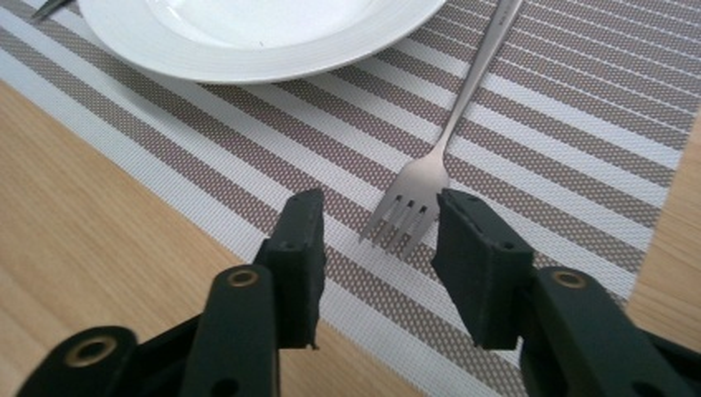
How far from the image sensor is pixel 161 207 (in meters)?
0.167

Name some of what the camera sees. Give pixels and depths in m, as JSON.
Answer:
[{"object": "fork", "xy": [463, 100], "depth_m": 0.176}]

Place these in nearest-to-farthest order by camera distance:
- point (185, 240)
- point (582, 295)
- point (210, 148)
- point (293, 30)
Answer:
point (582, 295)
point (185, 240)
point (210, 148)
point (293, 30)

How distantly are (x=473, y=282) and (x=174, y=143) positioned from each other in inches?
6.39

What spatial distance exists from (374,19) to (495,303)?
147mm

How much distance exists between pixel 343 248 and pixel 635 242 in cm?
12.1

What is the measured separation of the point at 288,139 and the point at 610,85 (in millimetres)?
166

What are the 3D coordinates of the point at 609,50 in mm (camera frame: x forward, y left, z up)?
(192, -139, 79)

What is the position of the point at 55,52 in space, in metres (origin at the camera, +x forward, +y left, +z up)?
(0.219, 0.180, 0.089)

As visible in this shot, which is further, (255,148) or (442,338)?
(255,148)

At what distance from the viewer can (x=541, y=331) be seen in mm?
66

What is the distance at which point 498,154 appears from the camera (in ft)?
0.551

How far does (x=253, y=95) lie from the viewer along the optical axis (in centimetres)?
19.3

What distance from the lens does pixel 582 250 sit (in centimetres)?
14.6

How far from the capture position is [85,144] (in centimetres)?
18.6

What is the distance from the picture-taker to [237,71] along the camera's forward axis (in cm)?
15.3

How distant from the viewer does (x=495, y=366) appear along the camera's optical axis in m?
0.131

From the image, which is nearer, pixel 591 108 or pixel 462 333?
pixel 462 333
